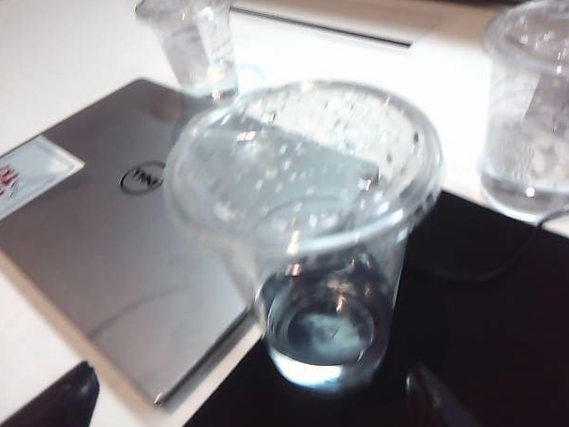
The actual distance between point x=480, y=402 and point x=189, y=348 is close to 0.16 m.
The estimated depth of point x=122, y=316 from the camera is 0.27 m.
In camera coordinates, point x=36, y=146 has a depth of 0.43 m.
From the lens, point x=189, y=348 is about 0.25 m away.
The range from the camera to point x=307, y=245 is 0.12 m.
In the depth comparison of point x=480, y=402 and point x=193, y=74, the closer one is point x=480, y=402.
